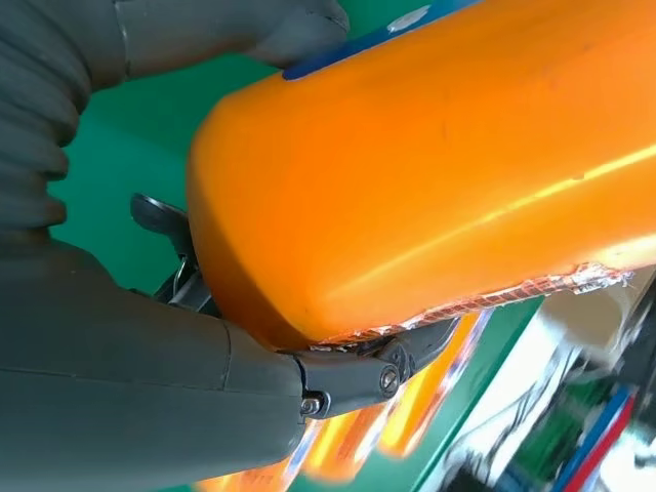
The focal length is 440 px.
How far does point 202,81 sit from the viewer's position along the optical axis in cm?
23.0

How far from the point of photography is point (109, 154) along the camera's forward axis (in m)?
0.222

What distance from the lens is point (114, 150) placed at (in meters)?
0.222

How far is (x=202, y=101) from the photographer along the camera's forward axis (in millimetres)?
234

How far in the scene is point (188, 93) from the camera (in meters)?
0.228

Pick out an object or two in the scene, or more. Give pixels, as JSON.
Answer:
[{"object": "grip", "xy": [237, 337]}]

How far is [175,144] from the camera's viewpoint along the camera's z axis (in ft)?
0.774
